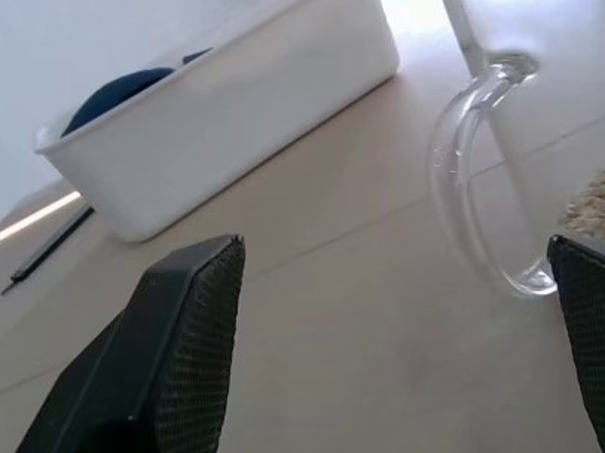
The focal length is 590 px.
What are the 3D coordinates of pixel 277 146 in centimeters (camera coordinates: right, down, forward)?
(-1.7, -5.4, 39.8)

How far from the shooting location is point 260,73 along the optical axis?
14.80 inches

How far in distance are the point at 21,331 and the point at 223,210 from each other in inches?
5.67

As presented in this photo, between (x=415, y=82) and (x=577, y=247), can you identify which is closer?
(x=577, y=247)

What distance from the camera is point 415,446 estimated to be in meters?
0.16

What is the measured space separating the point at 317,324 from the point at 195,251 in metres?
0.13

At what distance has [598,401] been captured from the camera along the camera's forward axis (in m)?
0.08

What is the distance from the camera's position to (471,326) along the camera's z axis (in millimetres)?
178

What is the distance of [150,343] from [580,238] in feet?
0.23

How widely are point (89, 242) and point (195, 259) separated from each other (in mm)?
383

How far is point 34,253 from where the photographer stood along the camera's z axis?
18.47 inches

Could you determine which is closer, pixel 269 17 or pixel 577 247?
pixel 577 247

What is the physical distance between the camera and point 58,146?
1.144 feet

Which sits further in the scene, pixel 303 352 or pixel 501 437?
pixel 303 352

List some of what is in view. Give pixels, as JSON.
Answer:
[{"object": "looped side handle", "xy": [466, 177]}]

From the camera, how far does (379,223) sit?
256mm

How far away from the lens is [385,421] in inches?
6.59

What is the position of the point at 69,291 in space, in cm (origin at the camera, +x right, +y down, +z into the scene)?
(-14.8, 4.2, 38.3)
